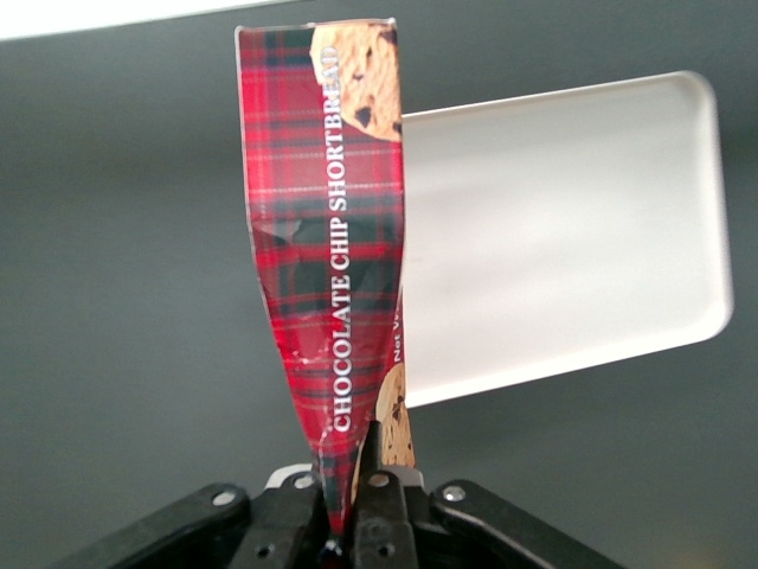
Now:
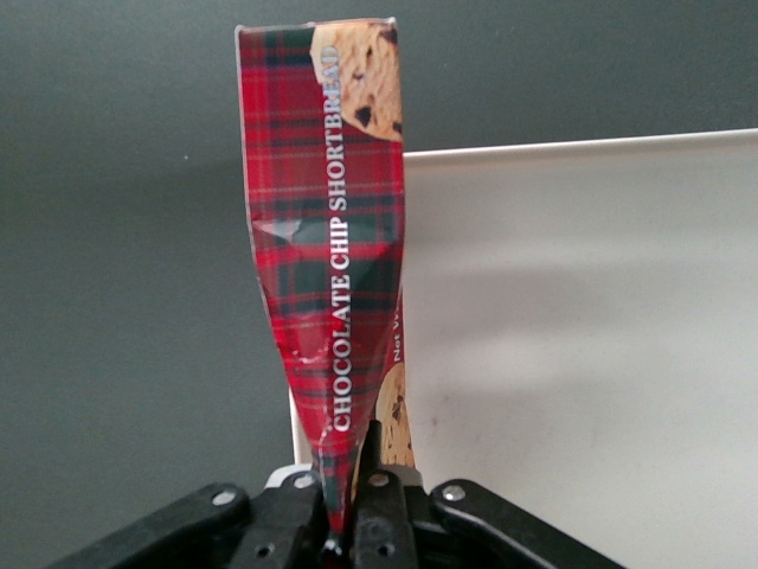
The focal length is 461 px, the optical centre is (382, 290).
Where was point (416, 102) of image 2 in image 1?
[413, 82]
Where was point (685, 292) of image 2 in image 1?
[556, 164]
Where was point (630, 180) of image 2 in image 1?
[523, 111]
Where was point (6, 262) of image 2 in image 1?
[203, 193]
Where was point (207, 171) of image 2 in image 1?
hidden
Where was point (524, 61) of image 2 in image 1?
[464, 55]
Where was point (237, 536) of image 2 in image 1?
on the gripper
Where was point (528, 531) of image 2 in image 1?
on the gripper
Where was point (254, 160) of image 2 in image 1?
moved
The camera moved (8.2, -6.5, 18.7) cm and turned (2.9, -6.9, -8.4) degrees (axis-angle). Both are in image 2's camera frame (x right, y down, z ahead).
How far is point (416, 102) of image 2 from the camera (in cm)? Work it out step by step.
Match in image 1: (413, 82)
Lens distortion: small
Without the rotation = (413, 82) rotated by (-2.9, 6.9, 8.4) degrees = (497, 116)
Disparity in x = 497 - 416 = 81 px
Pixels from centre = 497 - 382 = 115 px
Depth = (focal length · move right - pixels from centre · move ahead) / disparity = (461 · 8.2 - 115 · 18.7) / 81 = (3780.2 - 2150.5) / 81 = 1629.7 / 81 = 20.1 cm
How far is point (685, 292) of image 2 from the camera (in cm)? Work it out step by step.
Match in image 1: (556, 164)
Lens distortion: small
Without the rotation = (556, 164) rotated by (-2.9, 6.9, 8.4) degrees = (636, 214)
Disparity in y = 214 - 292 = -78 px
Pixels from centre = 214 - 290 = -76 px
Depth = (focal length · move down - pixels from centre · move ahead) / disparity = (461 · (-6.5) - (-76) · 18.7) / (-78) = (-2996.5 - (-1421.2)) / (-78) = -1575.3 / (-78) = 20.2 cm
